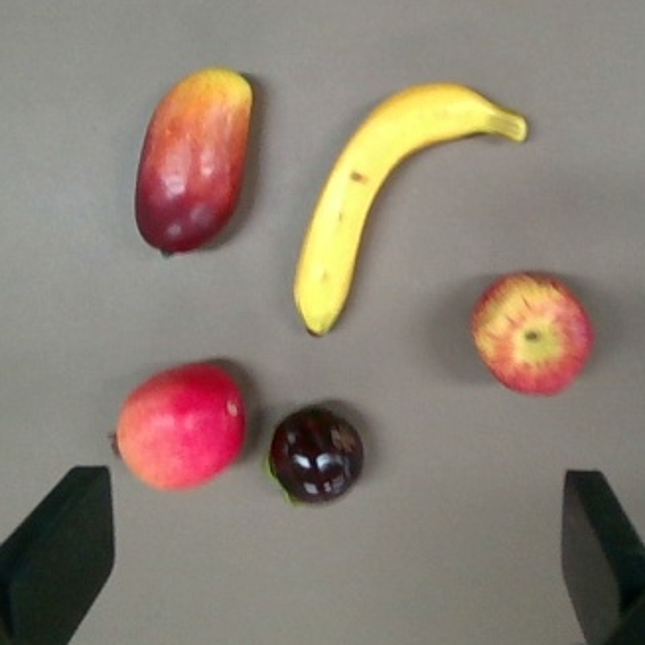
To get to the apple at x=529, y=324 in this view, which way must the banana slide, left or right?
[A] right [B] left
Answer: [A] right
Is the apple too wide to fit between gripper fingers opened all the way to 3.5 centimetres?
[A] Yes [B] No
Answer: [A] Yes
Which vertical direction in the image is the apple from the banana? Pick up or down.
[A] down [B] up
Answer: [A] down
